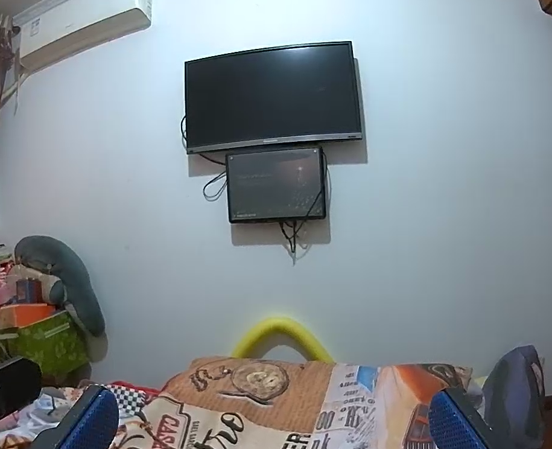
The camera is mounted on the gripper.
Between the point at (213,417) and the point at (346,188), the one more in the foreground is the point at (213,417).
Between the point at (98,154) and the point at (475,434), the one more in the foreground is the point at (475,434).
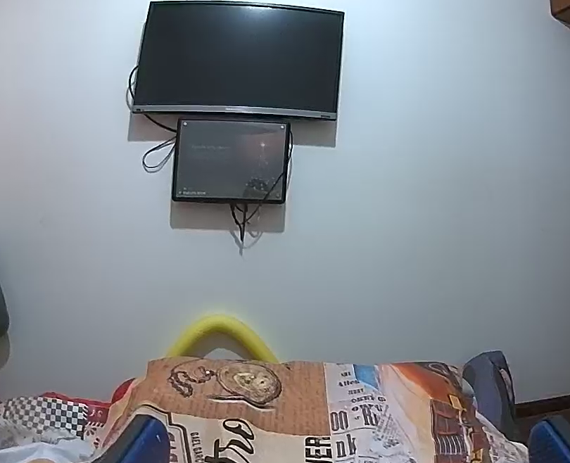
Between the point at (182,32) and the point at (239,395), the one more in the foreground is the point at (239,395).
